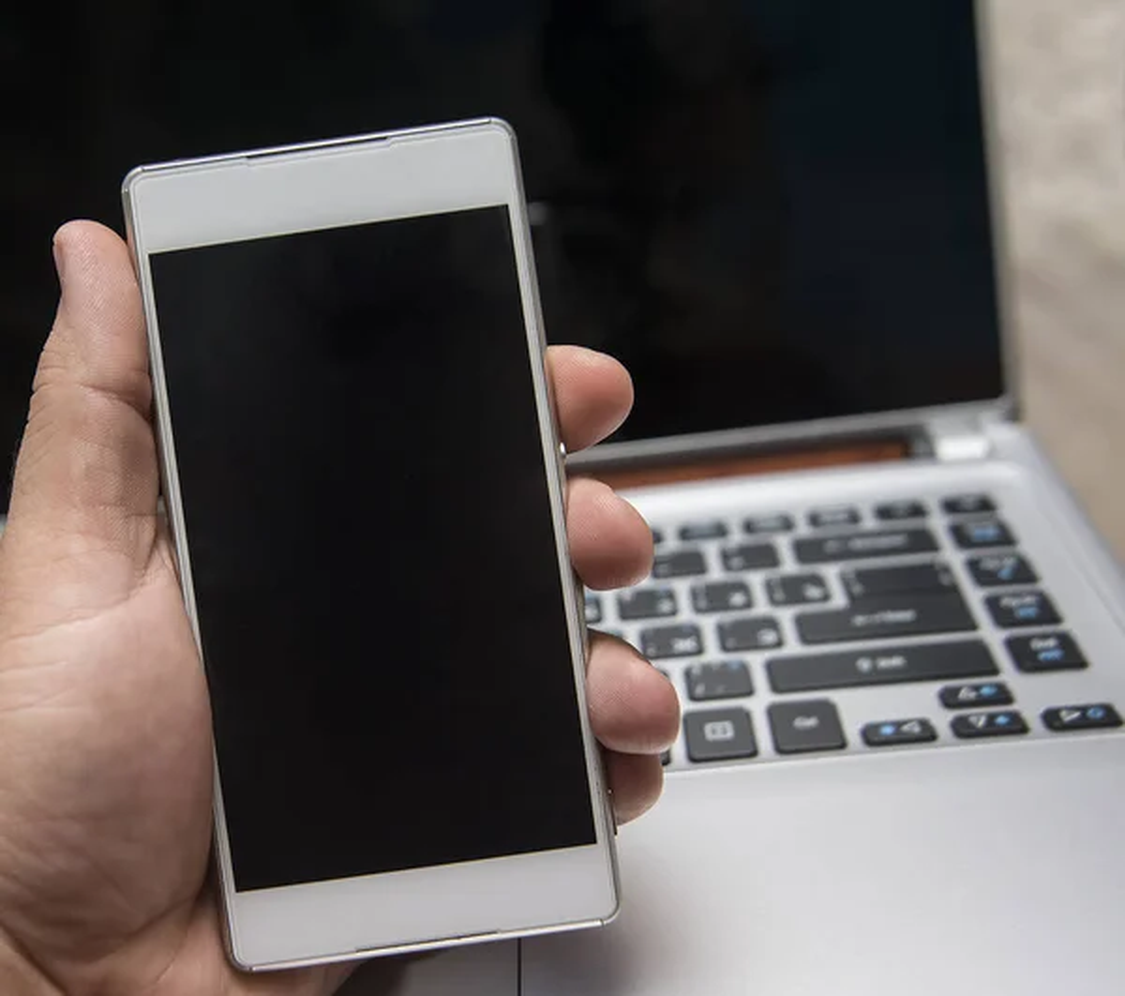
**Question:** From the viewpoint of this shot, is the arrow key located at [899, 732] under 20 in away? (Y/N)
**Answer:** Y

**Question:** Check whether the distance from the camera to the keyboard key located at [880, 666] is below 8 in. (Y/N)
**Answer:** N

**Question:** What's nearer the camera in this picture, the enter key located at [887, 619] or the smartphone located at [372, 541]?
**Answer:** The smartphone is closer to the camera.

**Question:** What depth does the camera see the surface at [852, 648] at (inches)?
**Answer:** The camera is 13.7 in from the surface at [852, 648].

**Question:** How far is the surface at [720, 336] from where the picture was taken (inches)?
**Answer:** Somewhere near 16.2 in.

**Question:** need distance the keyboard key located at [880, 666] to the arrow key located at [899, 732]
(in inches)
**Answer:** About 0.7 in, straight-line.

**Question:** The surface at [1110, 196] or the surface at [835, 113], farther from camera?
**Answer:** The surface at [1110, 196] is the more distant one.

